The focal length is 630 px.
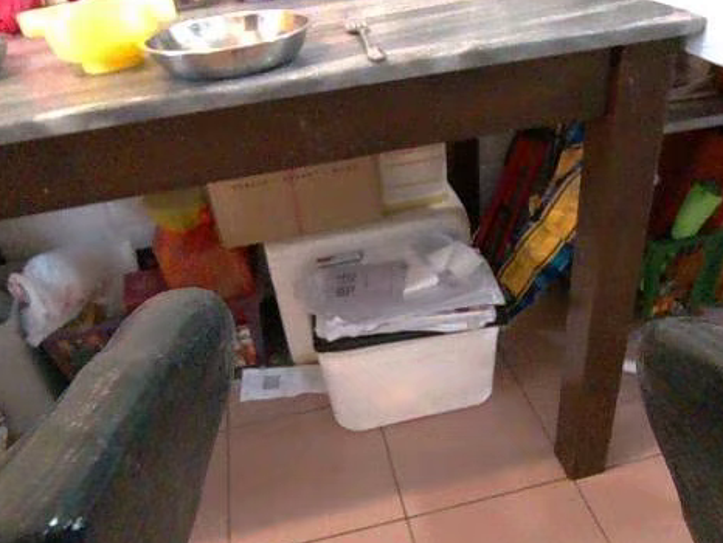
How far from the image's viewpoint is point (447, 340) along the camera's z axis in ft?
3.41

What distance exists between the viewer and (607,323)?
82.5cm

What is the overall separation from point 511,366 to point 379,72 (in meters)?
0.81

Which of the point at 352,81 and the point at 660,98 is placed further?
the point at 660,98

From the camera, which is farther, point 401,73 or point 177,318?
point 401,73

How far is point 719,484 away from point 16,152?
24.40 inches

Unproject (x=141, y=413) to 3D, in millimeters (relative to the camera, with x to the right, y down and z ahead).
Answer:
(-24, 15, 69)

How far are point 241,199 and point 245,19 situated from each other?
496 mm

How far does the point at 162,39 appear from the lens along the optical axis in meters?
0.62

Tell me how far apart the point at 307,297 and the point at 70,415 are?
1.00m

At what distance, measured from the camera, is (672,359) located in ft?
0.29

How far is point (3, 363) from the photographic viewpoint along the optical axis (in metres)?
1.15

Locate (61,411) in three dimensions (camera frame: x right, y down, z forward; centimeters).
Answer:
(-3.2, 1.5, 6.9)

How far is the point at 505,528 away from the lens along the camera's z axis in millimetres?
950

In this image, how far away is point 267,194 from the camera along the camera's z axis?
1136 millimetres

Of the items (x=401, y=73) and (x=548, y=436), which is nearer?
(x=401, y=73)

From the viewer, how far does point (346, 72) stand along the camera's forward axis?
0.56 m
